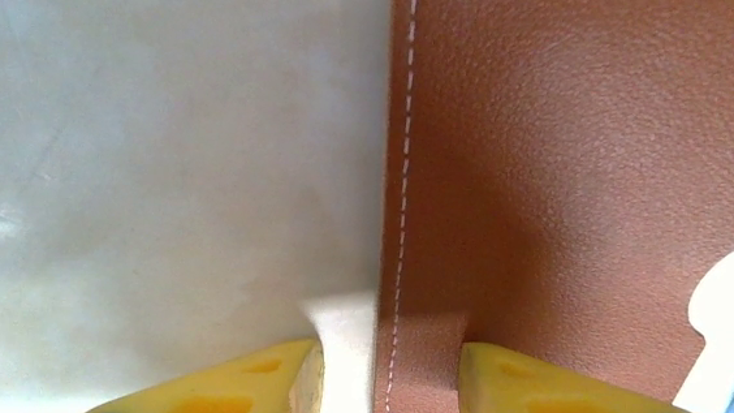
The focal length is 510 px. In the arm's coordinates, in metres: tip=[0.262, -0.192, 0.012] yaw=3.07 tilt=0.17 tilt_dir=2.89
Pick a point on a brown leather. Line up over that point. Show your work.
Brown leather: pixel (599, 89)
Where the gripper would land: (388, 366)
Offset right in the image ~ 0.029 m
Offset up in the image ~ 0.051 m
Image right, in the arm's axes = (cos(yaw), sin(yaw)) = (cos(3.07), sin(3.07)) = (-0.997, 0.072)
Image up, in the arm's axes = (-sin(yaw), cos(yaw)) = (-0.072, -0.997)
Move = offset right * image right + offset up * image up = 0.029 * (-0.997, 0.072) + 0.051 * (-0.072, -0.997) = (-0.033, -0.049) m
New position = tip + move = (0.262, -0.192) + (-0.033, -0.049) = (0.229, -0.241) m
Length of the move = sqrt((-0.033)**2 + (-0.049)**2) = 0.059 m
Already lined up (within 0.02 m)? 0.059 >= 0.02, so no
